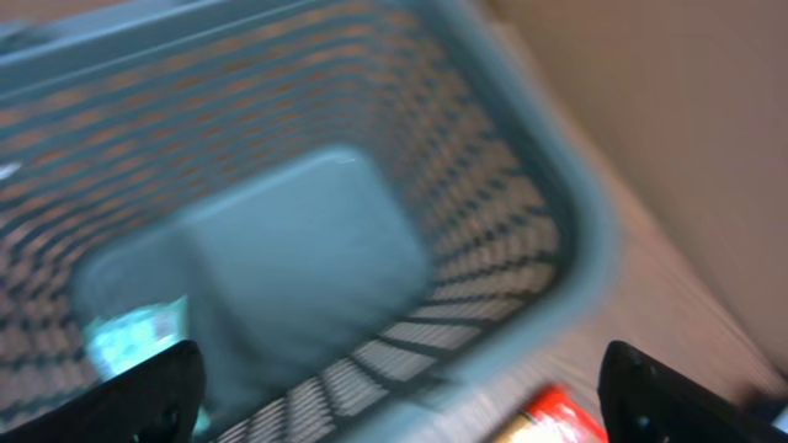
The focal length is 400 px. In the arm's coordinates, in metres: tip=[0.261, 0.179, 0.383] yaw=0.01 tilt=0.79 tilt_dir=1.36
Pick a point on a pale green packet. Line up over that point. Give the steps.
Pale green packet: pixel (129, 337)
Spot straight below the gripper: (318, 353)
Gap right in the image ~ -0.182 m
Gap up in the image ~ 0.012 m
Image right, in the arm's axes = (cos(yaw), sin(yaw)) = (cos(0.01), sin(0.01)) = (1.000, 0.010)
Image up, in the arm's axes = (-sin(yaw), cos(yaw)) = (-0.010, 1.000)
Move = gap right * image right + gap up * image up = -0.182 * (1.000, 0.010) + 0.012 * (-0.010, 1.000) = (-0.182, 0.010) m
Target = tip + move = (0.261, 0.179) + (-0.182, 0.010) = (0.079, 0.189) m
Length of the move = sqrt((-0.182)**2 + 0.010**2) = 0.182 m
Lined up before moving (within 0.02 m)? 0.182 >= 0.02, so no
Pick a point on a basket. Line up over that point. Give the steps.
Basket: pixel (293, 160)
Spot straight below the gripper: (318, 353)
Gap right in the image ~ -0.046 m
Gap up in the image ~ 0.224 m
Image right, in the arm's axes = (cos(yaw), sin(yaw)) = (cos(0.01), sin(0.01)) = (1.000, 0.010)
Image up, in the arm's axes = (-sin(yaw), cos(yaw)) = (-0.010, 1.000)
Move = gap right * image right + gap up * image up = -0.046 * (1.000, 0.010) + 0.224 * (-0.010, 1.000) = (-0.048, 0.224) m
Target = tip + move = (0.261, 0.179) + (-0.048, 0.224) = (0.213, 0.403) m
Length of the move = sqrt((-0.048)**2 + 0.224**2) = 0.229 m
Lined up before moving (within 0.02 m)? 0.229 >= 0.02, so no
